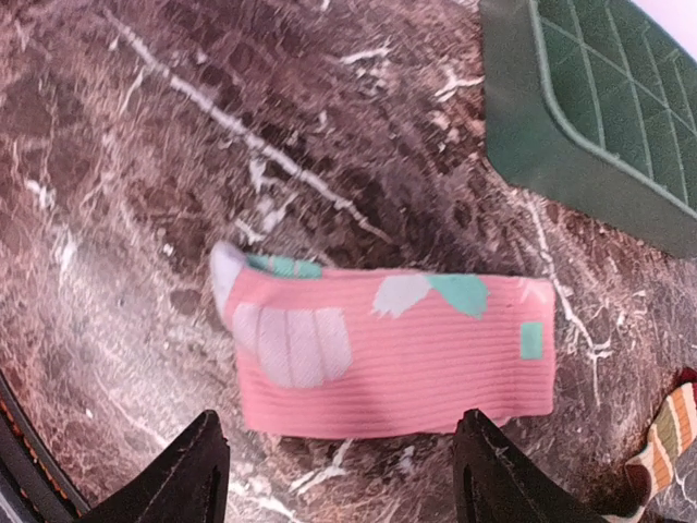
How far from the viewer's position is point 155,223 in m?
0.191

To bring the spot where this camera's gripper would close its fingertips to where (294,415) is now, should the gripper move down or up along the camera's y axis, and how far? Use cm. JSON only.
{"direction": "down", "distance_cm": 2.2}

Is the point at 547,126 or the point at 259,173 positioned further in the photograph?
the point at 259,173

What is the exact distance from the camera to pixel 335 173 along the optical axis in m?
0.218

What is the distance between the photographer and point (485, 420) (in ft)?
0.274

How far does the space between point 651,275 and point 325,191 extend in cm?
31.9

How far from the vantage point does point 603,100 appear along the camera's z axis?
237 mm

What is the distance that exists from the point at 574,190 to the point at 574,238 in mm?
52

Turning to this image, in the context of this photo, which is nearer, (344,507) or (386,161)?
(344,507)

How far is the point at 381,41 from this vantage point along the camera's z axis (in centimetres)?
24.5

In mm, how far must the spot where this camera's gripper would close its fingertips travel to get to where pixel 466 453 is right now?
34

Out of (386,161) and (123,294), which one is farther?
(386,161)

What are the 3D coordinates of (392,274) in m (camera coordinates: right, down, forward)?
(0.029, 0.007, 0.197)

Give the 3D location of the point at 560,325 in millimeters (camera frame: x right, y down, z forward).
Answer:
(161, 46, 235)

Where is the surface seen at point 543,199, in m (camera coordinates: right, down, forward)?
(0.155, -0.046, 0.250)

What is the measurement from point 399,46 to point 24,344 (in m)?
0.324

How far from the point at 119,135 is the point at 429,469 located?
0.279 metres

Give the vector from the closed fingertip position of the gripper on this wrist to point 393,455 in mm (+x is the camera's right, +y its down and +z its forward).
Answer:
(32, 62, 103)

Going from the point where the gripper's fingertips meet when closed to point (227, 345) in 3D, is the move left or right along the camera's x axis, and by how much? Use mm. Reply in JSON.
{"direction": "left", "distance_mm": 59}

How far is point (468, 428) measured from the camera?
0.278ft

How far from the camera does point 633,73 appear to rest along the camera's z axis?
0.841 feet

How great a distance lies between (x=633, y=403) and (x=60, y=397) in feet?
1.411

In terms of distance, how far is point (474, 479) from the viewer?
7.6cm

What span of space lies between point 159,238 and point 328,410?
0.128 m

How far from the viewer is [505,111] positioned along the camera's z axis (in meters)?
0.211
